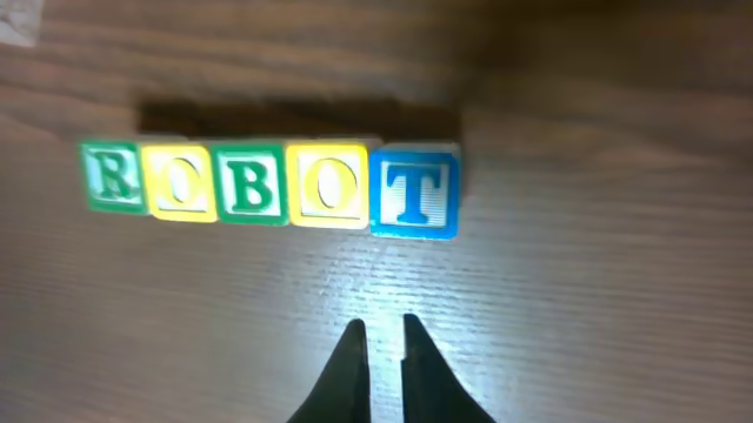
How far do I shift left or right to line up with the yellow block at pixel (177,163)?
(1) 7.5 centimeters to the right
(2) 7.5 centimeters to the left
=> (2)
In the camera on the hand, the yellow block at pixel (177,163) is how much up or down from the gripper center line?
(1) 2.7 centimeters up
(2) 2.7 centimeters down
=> (1)
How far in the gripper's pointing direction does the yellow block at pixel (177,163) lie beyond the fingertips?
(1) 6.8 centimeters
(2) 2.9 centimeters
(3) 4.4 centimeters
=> (1)
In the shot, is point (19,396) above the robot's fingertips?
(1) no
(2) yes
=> (1)
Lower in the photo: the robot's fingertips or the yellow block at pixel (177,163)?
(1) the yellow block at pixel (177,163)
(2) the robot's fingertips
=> (2)
